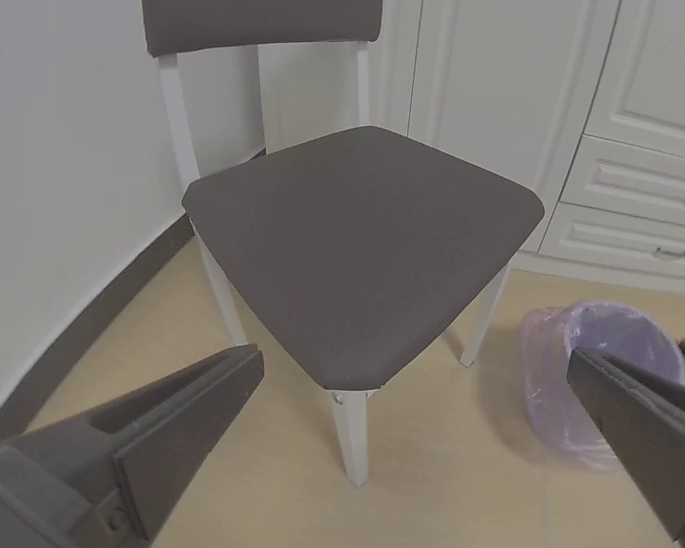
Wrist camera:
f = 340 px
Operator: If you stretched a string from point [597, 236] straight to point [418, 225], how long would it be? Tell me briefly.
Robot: Close to 68.2 centimetres.
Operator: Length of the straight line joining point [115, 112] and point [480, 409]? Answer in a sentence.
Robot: My estimate is 100.4 centimetres.
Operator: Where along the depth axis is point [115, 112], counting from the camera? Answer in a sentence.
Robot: Its depth is about 65.2 centimetres.
